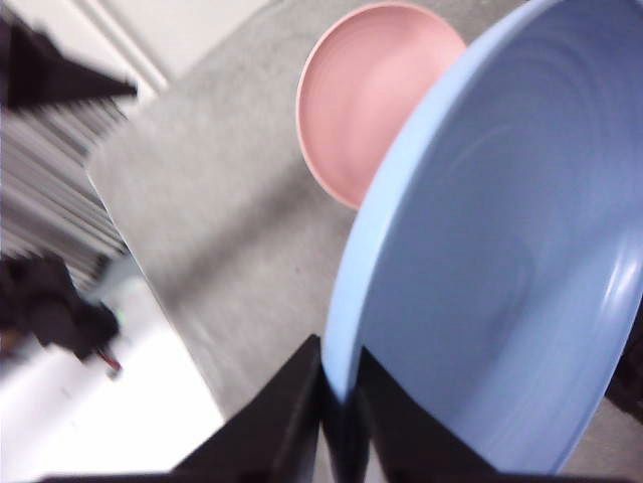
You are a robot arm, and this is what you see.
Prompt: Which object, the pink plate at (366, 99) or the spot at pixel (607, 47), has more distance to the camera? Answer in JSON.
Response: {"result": "pink plate at (366, 99)"}

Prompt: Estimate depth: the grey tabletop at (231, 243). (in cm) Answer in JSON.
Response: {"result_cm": 56.8}

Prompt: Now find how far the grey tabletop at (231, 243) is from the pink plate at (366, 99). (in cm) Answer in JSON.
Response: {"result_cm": 24.4}

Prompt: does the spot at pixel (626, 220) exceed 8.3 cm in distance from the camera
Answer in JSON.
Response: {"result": true}

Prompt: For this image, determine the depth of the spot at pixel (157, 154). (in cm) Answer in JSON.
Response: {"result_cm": 71.2}

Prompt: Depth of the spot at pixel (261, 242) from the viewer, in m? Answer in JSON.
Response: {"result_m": 0.552}

